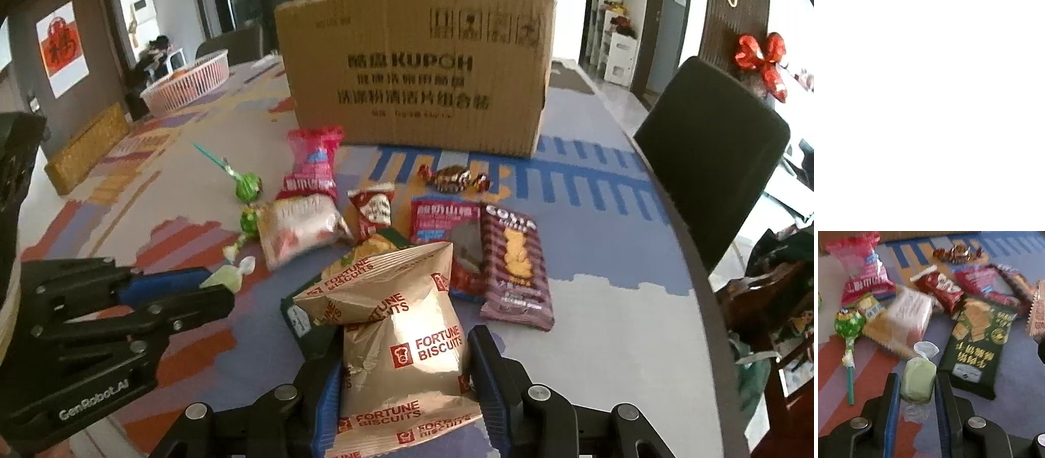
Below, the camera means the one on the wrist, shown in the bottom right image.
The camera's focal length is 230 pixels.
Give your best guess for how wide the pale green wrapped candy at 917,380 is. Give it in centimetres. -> 1.7 cm.
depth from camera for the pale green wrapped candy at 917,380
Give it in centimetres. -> 11.3 cm.
